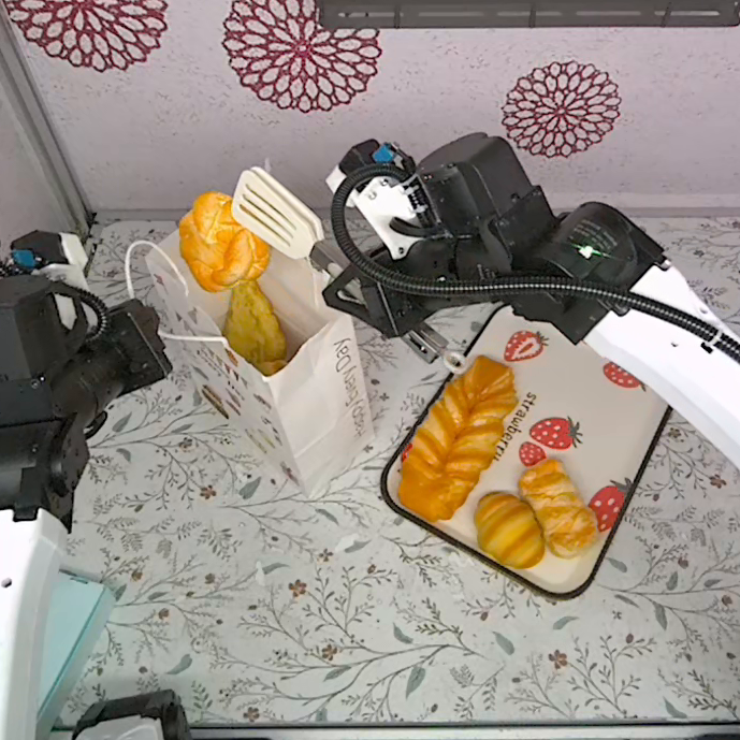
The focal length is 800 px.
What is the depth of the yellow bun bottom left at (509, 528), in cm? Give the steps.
Actual size ~ 8.9 cm
Edge pixels: (479, 499), (539, 558)
Size in pixels = sqrt((539 - 479)**2 + (558 - 499)**2) = 84 px
Distance = focal length * actual size / size in pixels = 800 * 8.9 / 84 = 84.8 cm
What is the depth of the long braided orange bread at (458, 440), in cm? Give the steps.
Actual size ~ 22.6 cm
Edge pixels: (412, 518), (503, 362)
Size in pixels = sqrt((503 - 412)**2 + (518 - 362)**2) = 181 px
Distance = focal length * actual size / size in pixels = 800 * 22.6 / 181 = 99.9 cm
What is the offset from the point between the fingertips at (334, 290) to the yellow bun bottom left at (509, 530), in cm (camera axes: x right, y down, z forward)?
17.3, 26.2, 16.7
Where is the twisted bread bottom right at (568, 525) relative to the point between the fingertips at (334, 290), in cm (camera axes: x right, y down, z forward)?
23.9, 26.0, 17.5
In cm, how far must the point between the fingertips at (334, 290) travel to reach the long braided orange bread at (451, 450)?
33.2
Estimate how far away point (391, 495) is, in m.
0.932
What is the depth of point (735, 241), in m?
1.212
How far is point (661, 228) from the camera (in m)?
1.233
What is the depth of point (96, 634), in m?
0.843
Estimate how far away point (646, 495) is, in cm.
95.2
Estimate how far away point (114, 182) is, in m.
1.233
